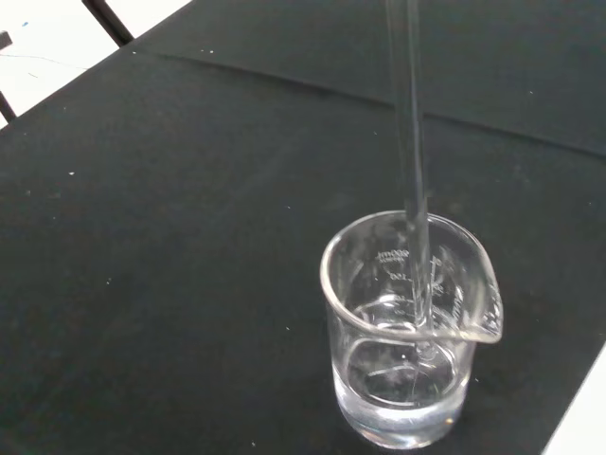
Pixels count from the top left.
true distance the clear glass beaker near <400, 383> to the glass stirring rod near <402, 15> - 42.8 cm
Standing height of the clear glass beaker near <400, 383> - 9.8 cm
